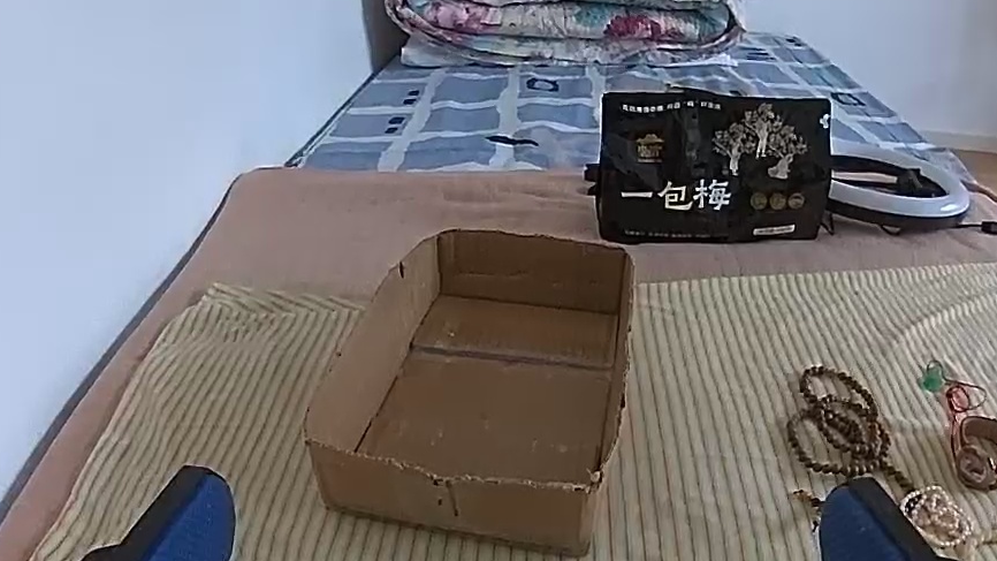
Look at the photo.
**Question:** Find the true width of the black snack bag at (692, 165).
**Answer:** 15 cm.

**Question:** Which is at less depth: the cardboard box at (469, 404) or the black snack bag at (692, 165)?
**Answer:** The cardboard box.

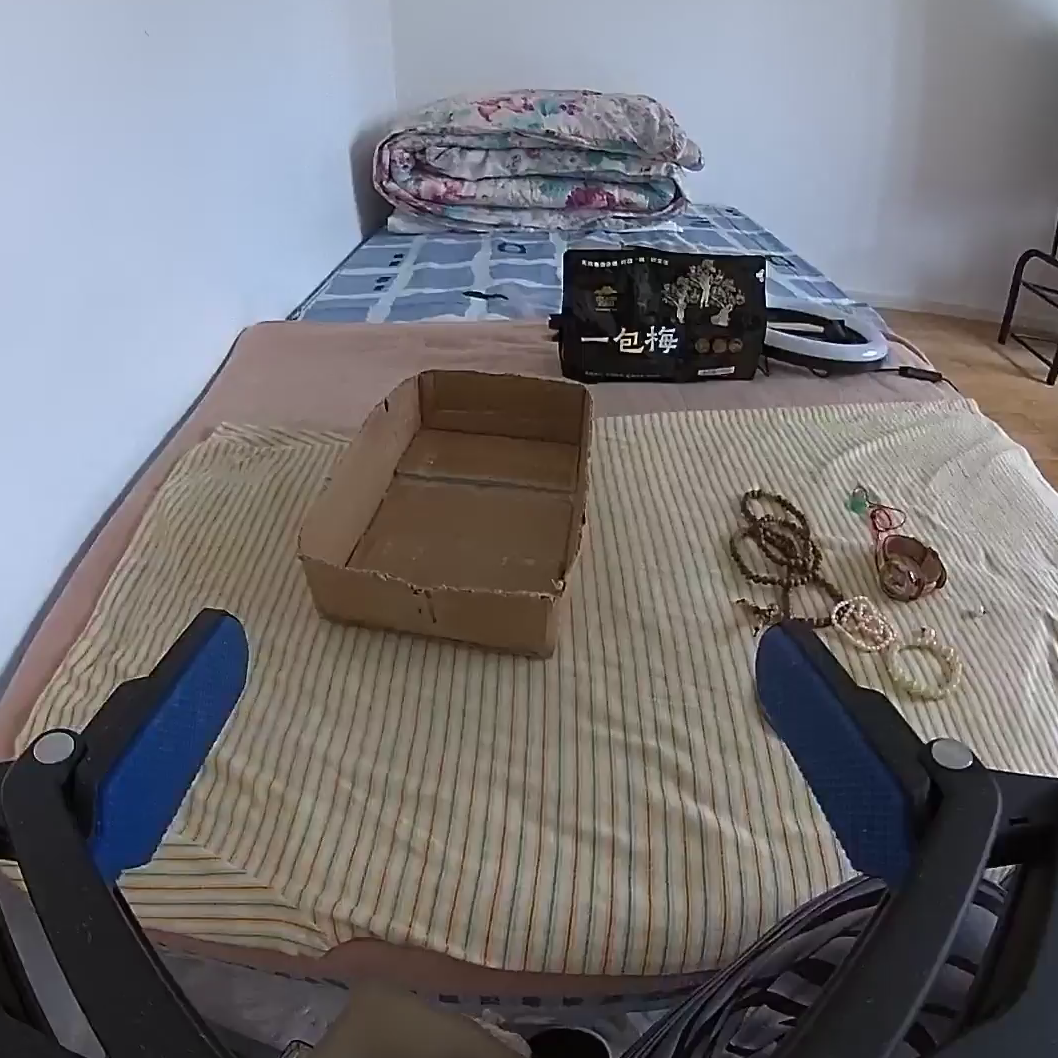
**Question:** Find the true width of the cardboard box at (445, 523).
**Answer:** 19 cm.

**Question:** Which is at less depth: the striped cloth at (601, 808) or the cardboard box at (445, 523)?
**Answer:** The striped cloth.

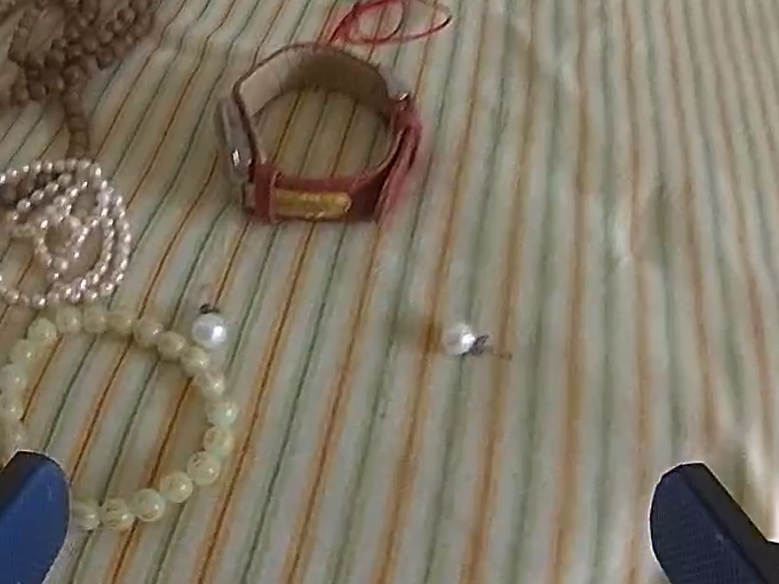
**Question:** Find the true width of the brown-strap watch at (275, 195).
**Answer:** 6 cm.

